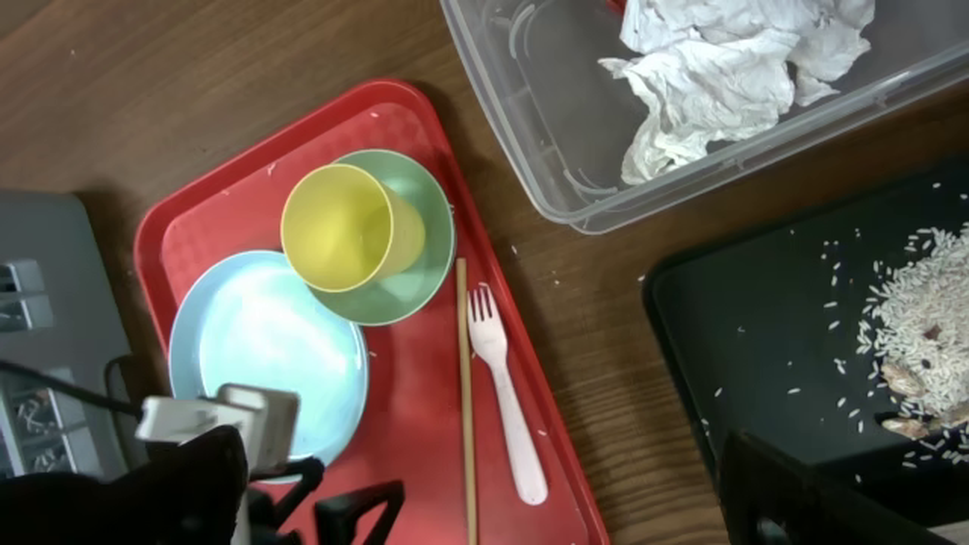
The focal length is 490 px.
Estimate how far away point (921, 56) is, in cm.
28.8
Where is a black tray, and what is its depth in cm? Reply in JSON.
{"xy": [738, 294], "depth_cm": 32.0}
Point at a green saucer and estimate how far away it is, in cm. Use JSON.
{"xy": [391, 297], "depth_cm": 34.0}
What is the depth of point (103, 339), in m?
0.43
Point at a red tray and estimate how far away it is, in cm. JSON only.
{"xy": [214, 221], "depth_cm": 42.0}
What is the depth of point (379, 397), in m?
0.38
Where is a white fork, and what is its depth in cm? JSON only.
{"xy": [489, 341], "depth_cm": 35.2}
